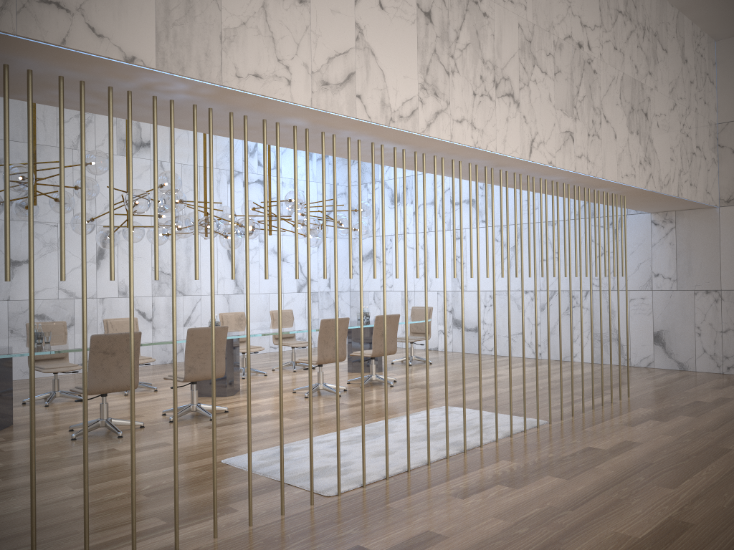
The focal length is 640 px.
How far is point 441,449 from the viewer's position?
5.37m

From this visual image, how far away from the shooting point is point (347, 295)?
1505 centimetres

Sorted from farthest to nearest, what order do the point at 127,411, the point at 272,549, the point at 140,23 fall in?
the point at 127,411 > the point at 272,549 > the point at 140,23

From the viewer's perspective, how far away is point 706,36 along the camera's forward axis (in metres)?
9.26

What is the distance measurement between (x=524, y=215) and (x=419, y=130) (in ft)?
25.4

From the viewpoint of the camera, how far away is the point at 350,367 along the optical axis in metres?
10.2

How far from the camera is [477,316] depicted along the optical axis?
12.6 m

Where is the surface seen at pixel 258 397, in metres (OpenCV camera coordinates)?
(-1.39, 1.56, 8.12)

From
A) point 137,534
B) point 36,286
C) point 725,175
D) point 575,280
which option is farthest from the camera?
point 575,280

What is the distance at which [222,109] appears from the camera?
384 cm

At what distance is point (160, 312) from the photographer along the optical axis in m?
11.7

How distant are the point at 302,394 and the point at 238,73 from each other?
215 inches

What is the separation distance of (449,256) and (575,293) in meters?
2.84

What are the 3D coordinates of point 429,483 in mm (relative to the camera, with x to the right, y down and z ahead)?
(441, 1487, 4523)

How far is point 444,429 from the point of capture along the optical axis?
6.11 m

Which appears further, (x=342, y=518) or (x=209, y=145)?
(x=342, y=518)

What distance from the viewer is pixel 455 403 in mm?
7492

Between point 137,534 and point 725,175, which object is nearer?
point 137,534

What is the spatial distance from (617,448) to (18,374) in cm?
885

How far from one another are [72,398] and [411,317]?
5.39 metres

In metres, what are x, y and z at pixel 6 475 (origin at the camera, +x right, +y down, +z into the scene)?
(-2.76, 1.54, 4.87)

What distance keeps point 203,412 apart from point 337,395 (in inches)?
120
